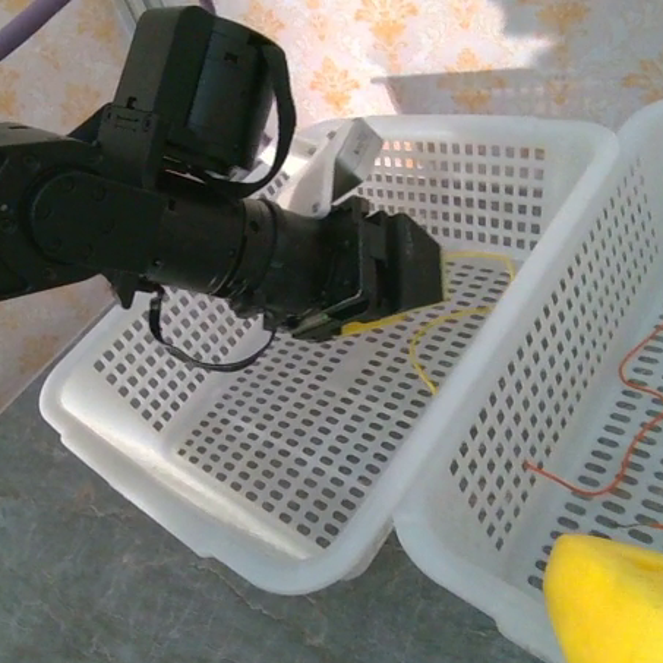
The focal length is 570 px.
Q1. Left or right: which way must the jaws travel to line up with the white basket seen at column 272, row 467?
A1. right

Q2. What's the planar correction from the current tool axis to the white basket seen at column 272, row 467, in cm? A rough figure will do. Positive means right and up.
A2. (1, -18)

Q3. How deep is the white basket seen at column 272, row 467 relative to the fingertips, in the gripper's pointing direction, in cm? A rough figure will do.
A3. 25

